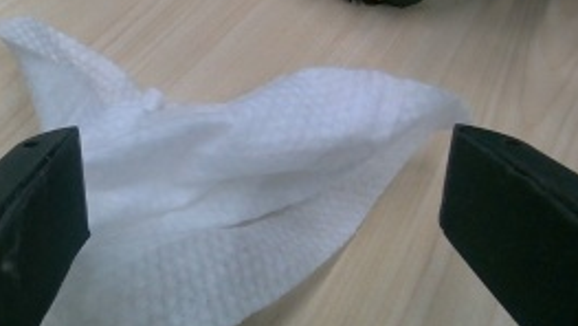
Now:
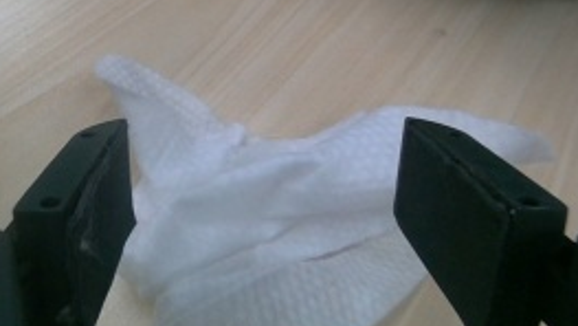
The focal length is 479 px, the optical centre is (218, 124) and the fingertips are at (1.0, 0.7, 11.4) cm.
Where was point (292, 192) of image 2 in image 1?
[202, 155]
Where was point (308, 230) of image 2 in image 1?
[224, 197]
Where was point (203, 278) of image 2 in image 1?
[100, 245]
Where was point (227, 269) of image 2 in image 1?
[129, 237]
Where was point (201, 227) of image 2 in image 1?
[101, 194]
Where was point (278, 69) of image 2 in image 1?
[204, 36]
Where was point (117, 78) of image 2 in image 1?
[22, 39]
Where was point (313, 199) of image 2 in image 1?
[225, 162]
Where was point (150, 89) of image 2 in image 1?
[62, 53]
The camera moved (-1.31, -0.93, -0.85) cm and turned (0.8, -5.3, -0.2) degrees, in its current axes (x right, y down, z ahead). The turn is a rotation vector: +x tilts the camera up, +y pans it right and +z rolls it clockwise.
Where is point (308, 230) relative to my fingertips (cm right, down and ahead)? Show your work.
Match in image 1: (224, 197)
Lens distortion: small
With the camera's turn undone = (224, 197) rotated by (-0.8, 5.3, 0.2) degrees = (268, 204)
Parallax in x = 268 - 308 = -40 px
Pixels from centre = 268 - 218 = 50 px
Depth = (focal length * move right - pixels from centre * move ahead) / parallax = (479 * (-1.31) - 50 * (-0.85)) / (-40) = (-627.49 - (-42.5)) / (-40) = -584.99 / (-40) = 14.6 cm
Right of the camera = (x - centre x) * depth / focal length = (308 - 218) * 14.6 / 479 = 2.7 cm
Down from the camera = (y - centre y) * depth / focal length = (230 - 124) * 14.6 / 479 = 3.2 cm
From the fingertips = (right, down, depth) - fingertips = (2.7, 3.2, 14.6) - (1.0, 0.7, 11.4) = (1.7, 2.5, 3.2) cm
Between the fingers? no
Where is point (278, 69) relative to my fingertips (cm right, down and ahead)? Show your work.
Match in image 1: (204, 36)
Lens distortion: small
With the camera's turn undone = (204, 36) rotated by (-0.8, 5.3, 0.2) degrees = (249, 43)
Parallax in x = 249 - 278 = -29 px
Pixels from centre = 249 - 218 = 31 px
Depth = (focal length * move right - pixels from centre * move ahead) / parallax = (479 * (-1.31) - 31 * (-0.85)) / (-29) = (-627.49 - (-26.35)) / (-29) = -601.14 / (-29) = 20.7 cm
Right of the camera = (x - centre x) * depth / focal length = (278 - 218) * 20.7 / 479 = 2.6 cm
Down from the camera = (y - centre y) * depth / focal length = (69 - 124) * 20.7 / 479 = -2.4 cm
From the fingertips = (right, down, depth) - fingertips = (2.6, -2.4, 20.7) - (1.0, 0.7, 11.4) = (1.6, -3.1, 9.3) cm
Between the fingers? no
